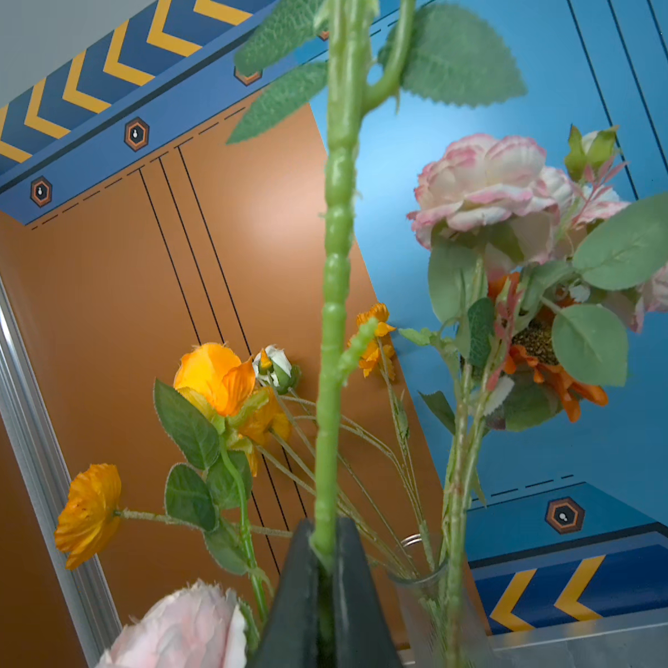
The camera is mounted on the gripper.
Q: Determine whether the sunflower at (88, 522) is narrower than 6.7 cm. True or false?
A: true
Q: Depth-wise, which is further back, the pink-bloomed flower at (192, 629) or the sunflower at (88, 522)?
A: The sunflower.
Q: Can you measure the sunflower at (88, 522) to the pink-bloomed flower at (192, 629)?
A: roughly 14.8 cm
